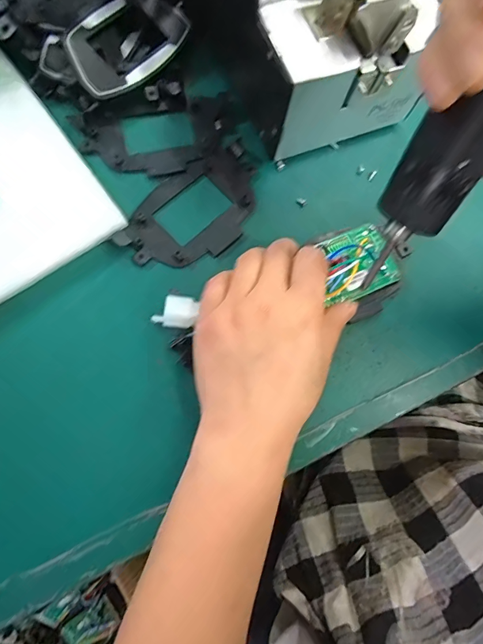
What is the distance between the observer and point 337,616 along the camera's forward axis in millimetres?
266

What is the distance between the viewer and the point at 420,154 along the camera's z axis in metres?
0.157

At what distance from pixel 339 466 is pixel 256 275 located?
9.17 inches

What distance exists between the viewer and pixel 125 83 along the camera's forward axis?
28.9 cm

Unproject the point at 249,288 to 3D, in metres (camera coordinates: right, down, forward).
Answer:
(0.005, -0.020, 0.222)

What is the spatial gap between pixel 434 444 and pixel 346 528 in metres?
0.123

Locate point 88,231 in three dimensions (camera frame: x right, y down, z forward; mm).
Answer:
(-108, -65, 268)

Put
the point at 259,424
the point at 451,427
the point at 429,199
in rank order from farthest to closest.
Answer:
the point at 451,427 → the point at 259,424 → the point at 429,199

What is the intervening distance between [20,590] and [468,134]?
324mm

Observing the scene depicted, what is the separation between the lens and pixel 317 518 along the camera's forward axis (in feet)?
1.110

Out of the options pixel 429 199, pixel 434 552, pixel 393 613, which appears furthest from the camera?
pixel 434 552

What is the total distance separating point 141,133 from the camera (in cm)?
29.3

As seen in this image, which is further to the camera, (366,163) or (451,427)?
(451,427)

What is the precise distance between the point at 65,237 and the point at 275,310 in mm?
161

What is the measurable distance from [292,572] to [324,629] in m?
0.061

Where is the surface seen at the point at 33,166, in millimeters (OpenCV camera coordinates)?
(-149, -112, 271)

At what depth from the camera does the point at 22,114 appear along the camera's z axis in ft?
0.914

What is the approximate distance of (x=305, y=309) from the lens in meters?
0.211

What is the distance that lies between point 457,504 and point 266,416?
7.44 inches

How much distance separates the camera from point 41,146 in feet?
0.903

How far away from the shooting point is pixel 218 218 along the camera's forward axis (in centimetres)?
28.4

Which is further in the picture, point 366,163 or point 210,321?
point 366,163

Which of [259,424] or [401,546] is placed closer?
[259,424]
